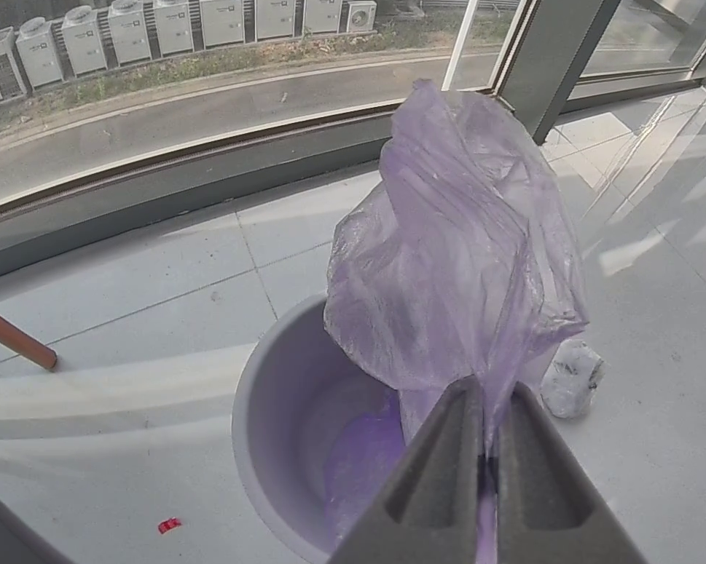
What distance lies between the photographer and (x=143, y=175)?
1.925ft

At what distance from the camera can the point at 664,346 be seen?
0.537 m

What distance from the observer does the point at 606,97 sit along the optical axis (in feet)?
2.902

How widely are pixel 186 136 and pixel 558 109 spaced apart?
0.750 metres

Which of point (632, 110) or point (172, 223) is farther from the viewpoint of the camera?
point (632, 110)

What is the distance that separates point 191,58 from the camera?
1.586ft

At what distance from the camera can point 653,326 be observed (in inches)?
21.86

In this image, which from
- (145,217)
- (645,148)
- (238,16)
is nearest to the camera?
(238,16)

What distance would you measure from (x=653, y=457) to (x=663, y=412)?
0.080 m

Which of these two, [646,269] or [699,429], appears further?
[646,269]

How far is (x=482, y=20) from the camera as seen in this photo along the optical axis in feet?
1.946

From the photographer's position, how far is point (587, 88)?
85.9 cm

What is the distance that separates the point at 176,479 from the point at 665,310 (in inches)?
32.29

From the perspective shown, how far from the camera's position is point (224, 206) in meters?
0.629

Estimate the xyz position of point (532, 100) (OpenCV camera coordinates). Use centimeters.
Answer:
(38.1, -39.5, 70.3)

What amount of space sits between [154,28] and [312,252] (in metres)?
0.385

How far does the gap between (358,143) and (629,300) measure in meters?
0.580

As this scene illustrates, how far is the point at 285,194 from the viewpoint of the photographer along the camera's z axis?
65.0 cm

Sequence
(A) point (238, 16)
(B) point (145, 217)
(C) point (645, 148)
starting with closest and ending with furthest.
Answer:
(A) point (238, 16)
(B) point (145, 217)
(C) point (645, 148)

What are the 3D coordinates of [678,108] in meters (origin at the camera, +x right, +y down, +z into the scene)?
(1.248, -0.641, 1.010)

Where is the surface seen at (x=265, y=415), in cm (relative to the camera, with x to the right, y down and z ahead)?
(-6.7, 10.0, 29.5)

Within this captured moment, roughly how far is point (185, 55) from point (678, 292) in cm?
96.9

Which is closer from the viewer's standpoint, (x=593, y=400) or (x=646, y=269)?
(x=593, y=400)
